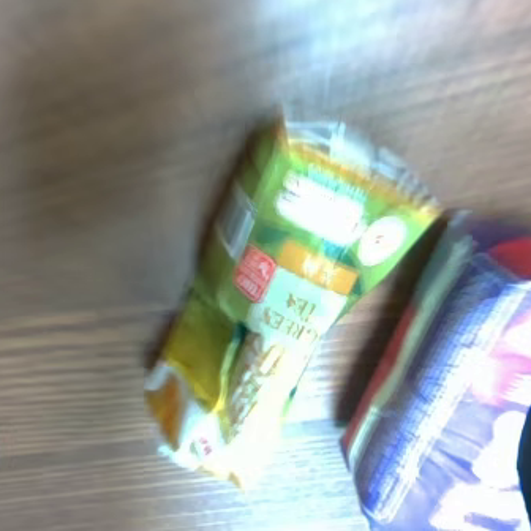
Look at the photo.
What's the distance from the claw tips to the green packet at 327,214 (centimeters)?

8.4cm

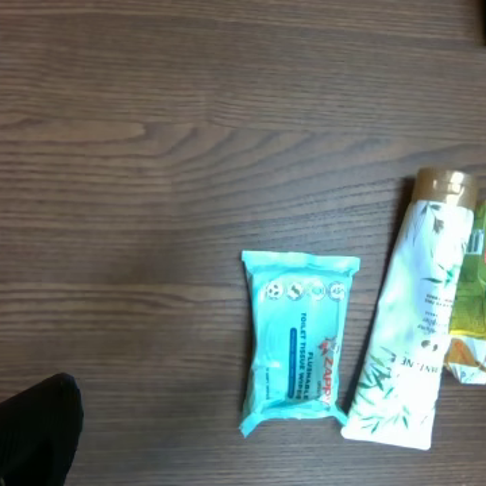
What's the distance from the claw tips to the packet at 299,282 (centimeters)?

22.2cm

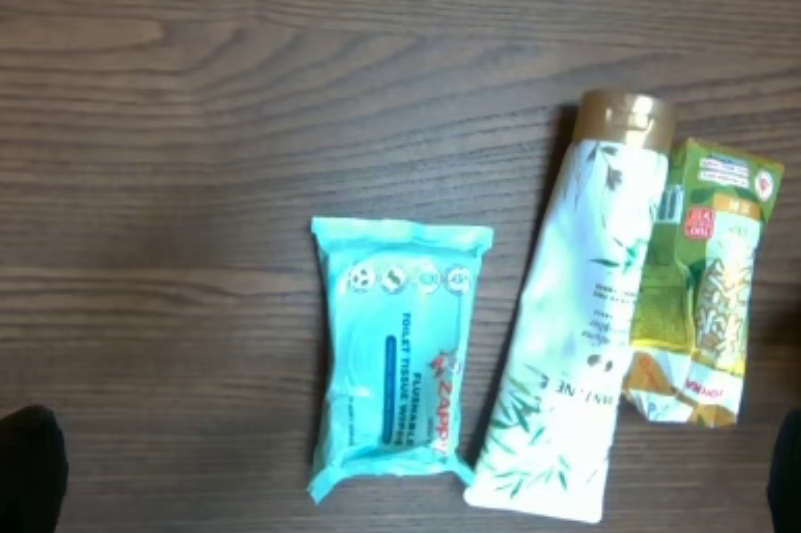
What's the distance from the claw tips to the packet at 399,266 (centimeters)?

22.2cm

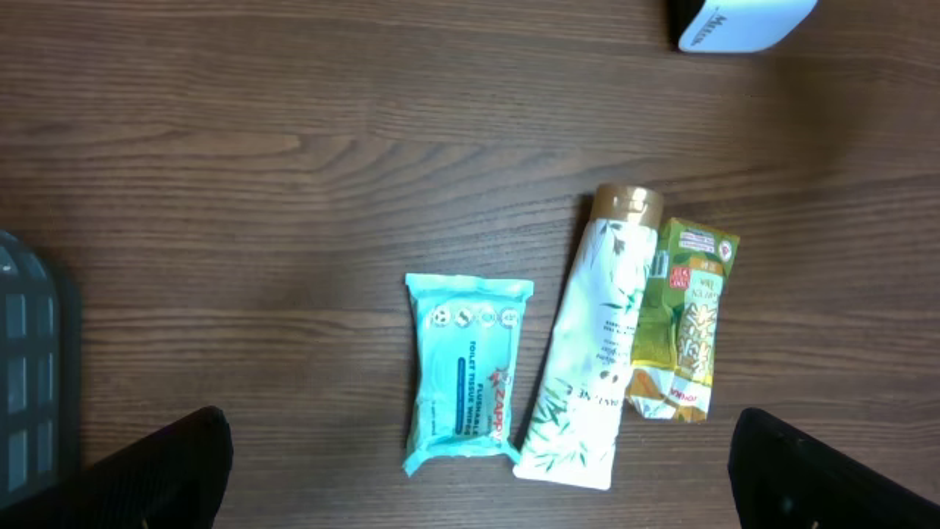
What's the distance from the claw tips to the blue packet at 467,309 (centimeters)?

22.3cm

